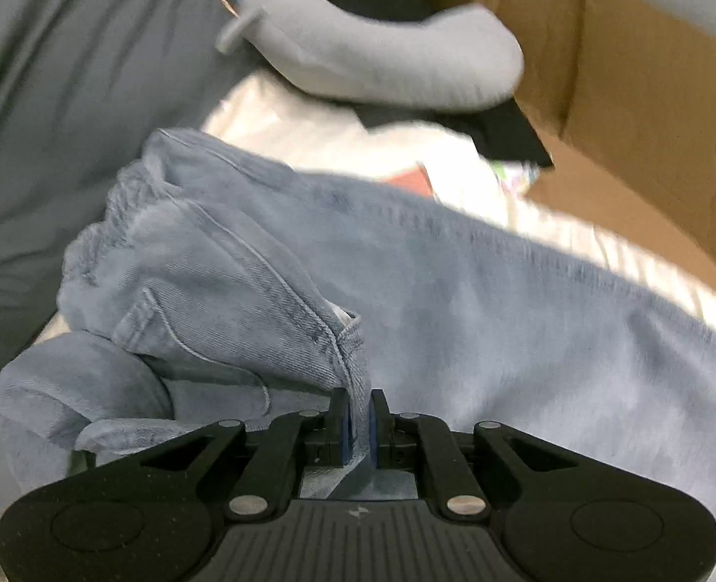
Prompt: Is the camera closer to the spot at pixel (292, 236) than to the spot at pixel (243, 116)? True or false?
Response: true

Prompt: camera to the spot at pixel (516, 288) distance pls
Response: Roughly 23.4 cm.

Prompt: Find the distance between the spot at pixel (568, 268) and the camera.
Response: 23.0 cm or so.

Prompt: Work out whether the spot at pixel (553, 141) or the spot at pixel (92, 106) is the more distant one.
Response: The spot at pixel (553, 141) is deeper.

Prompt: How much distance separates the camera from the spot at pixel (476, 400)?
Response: Roughly 20.5 cm from the viewpoint.

